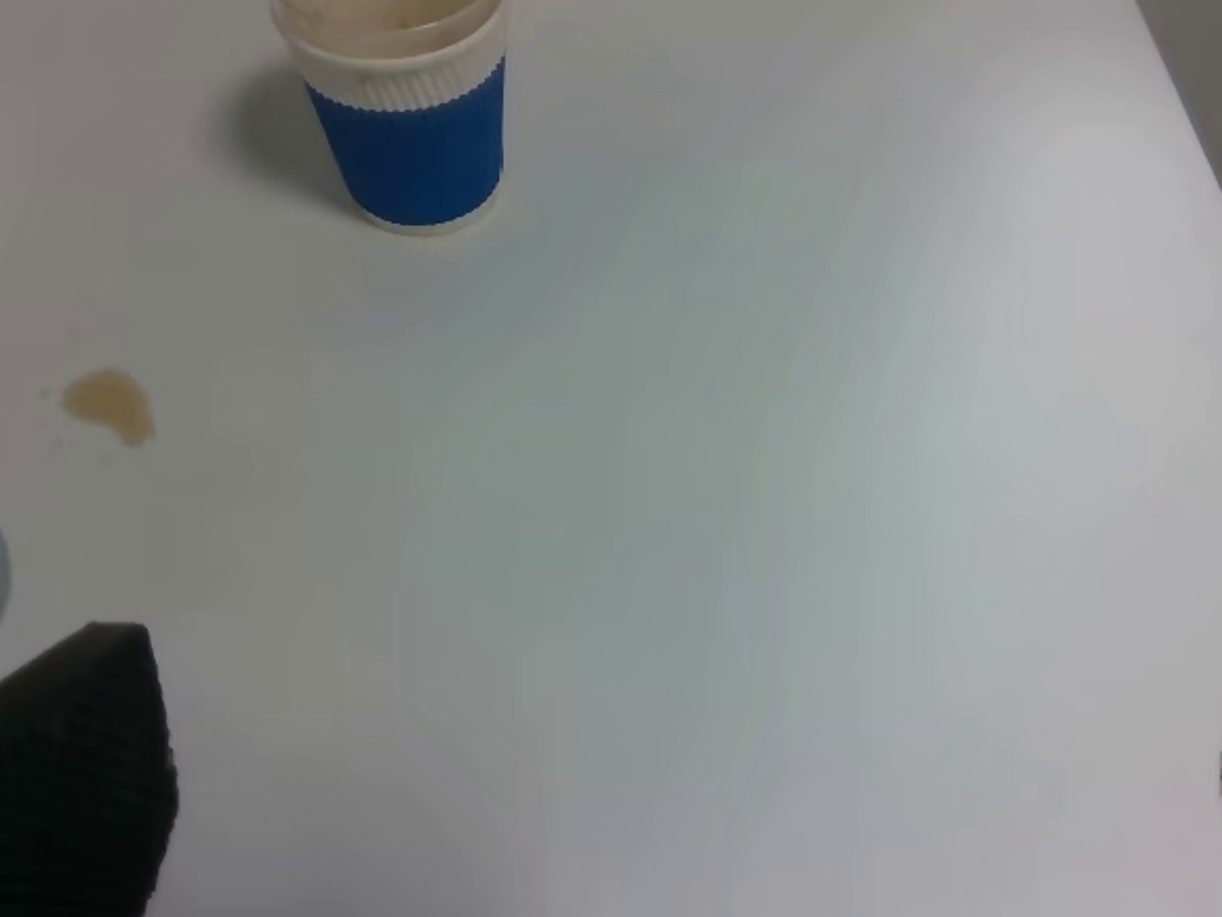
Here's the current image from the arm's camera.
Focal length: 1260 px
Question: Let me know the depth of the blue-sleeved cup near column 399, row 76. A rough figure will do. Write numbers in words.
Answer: Forty centimetres.

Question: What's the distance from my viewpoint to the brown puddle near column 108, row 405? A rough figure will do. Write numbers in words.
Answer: Forty-one centimetres.

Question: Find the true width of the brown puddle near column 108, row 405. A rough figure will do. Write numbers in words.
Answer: Two centimetres.

